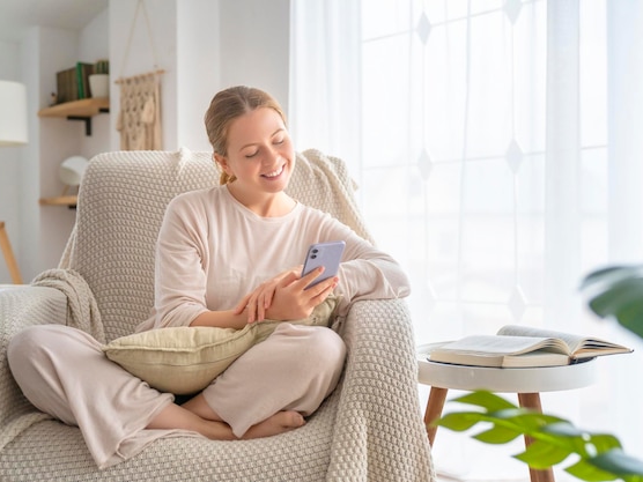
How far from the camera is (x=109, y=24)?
170 inches

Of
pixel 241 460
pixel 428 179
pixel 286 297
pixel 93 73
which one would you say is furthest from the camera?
pixel 93 73

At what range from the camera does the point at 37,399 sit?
1.46 meters

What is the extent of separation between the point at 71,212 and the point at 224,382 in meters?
3.69

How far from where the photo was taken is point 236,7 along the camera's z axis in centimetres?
354

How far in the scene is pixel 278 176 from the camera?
179 cm

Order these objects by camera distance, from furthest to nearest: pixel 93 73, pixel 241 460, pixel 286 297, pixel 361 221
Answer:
1. pixel 93 73
2. pixel 361 221
3. pixel 286 297
4. pixel 241 460

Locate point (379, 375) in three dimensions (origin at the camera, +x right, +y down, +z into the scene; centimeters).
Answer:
(10, 23, 144)

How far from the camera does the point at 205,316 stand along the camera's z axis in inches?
64.9

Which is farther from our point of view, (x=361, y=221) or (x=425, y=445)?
(x=361, y=221)

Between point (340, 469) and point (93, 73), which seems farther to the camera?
point (93, 73)

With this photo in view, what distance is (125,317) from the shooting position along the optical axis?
196 cm

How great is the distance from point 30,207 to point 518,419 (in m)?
4.90

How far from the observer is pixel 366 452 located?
4.55 ft

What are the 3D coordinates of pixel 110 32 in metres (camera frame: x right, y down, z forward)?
(-1.01, -0.99, 4.08)

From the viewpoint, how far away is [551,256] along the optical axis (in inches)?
88.1

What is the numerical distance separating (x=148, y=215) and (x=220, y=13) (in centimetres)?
186

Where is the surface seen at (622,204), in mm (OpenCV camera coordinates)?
(738, -91, 2079)

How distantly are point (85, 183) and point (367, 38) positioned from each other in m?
1.18

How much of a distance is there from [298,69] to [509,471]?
60.0 inches

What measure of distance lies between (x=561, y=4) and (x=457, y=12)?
0.39m

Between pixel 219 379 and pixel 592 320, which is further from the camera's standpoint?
pixel 592 320

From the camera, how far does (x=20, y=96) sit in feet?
14.2
